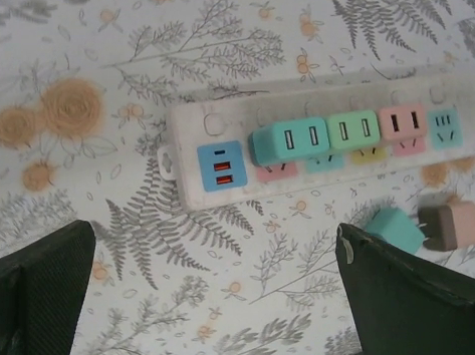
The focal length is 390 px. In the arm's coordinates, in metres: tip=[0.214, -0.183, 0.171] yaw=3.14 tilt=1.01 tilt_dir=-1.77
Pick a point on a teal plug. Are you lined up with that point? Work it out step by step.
Teal plug: at (289, 142)
Where the gripper would land if lowered straight down: (151, 227)
Offset right in the picture ~ 0.076 m
Offset up in the picture ~ 0.055 m
Picture right, in the arm's axes = (cos(yaw), sin(yaw)) = (cos(3.14), sin(3.14)) = (-1.000, 0.002)
Picture up, in the arm's axes = (-sin(yaw), cos(yaw)) = (-0.002, -1.000)
Move = offset right * picture right + offset up * picture up = 0.076 * (-1.000, 0.002) + 0.055 * (-0.002, -1.000) = (-0.076, -0.055) m
Target = tip + move = (0.214, -0.183) + (-0.076, -0.055) = (0.138, -0.238) m
Length of the move = sqrt((-0.076)**2 + (-0.055)**2) = 0.094 m
Lined up (within 0.02 m)? 0.094 >= 0.02, so no
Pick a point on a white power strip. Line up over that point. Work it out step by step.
White power strip: at (195, 130)
Where the gripper would land if lowered straight down: (151, 227)
Offset right in the picture ~ 0.025 m
Offset up in the picture ~ 0.070 m
Picture right, in the arm's axes = (cos(yaw), sin(yaw)) = (cos(3.14), sin(3.14)) = (-1.000, 0.002)
Picture up, in the arm's axes = (-sin(yaw), cos(yaw)) = (-0.002, -1.000)
Move = offset right * picture right + offset up * picture up = 0.025 * (-1.000, 0.002) + 0.070 * (-0.002, -1.000) = (-0.025, -0.070) m
Target = tip + move = (0.214, -0.183) + (-0.025, -0.070) = (0.189, -0.253) m
Length of the move = sqrt((-0.025)**2 + (-0.070)**2) = 0.074 m
Lined up already (within 0.02 m)? 0.074 >= 0.02, so no
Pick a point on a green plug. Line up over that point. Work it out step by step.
Green plug: at (353, 130)
Where the gripper would land if lowered straight down: (151, 227)
Offset right in the picture ~ 0.125 m
Offset up in the picture ~ 0.066 m
Picture right, in the arm's axes = (cos(yaw), sin(yaw)) = (cos(3.14), sin(3.14)) = (-1.000, 0.002)
Picture up, in the arm's axes = (-sin(yaw), cos(yaw)) = (-0.002, -1.000)
Move = offset right * picture right + offset up * picture up = 0.125 * (-1.000, 0.002) + 0.066 * (-0.002, -1.000) = (-0.125, -0.066) m
Target = tip + move = (0.214, -0.183) + (-0.125, -0.066) = (0.089, -0.249) m
Length of the move = sqrt((-0.125)**2 + (-0.066)**2) = 0.141 m
Lined up already (within 0.02 m)? 0.141 >= 0.02, so no
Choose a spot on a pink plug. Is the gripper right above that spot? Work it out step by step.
Pink plug: at (402, 122)
Where the gripper would land if lowered straight down: (151, 227)
Offset right in the picture ~ 0.165 m
Offset up in the picture ~ 0.074 m
Picture right, in the arm's axes = (cos(yaw), sin(yaw)) = (cos(3.14), sin(3.14)) = (-1.000, 0.002)
Picture up, in the arm's axes = (-sin(yaw), cos(yaw)) = (-0.002, -1.000)
Move = offset right * picture right + offset up * picture up = 0.165 * (-1.000, 0.002) + 0.074 * (-0.002, -1.000) = (-0.165, -0.074) m
Target = tip + move = (0.214, -0.183) + (-0.165, -0.074) = (0.049, -0.257) m
Length of the move = sqrt((-0.165)**2 + (-0.074)**2) = 0.181 m
Lined up (within 0.02 m)? 0.181 >= 0.02, so no
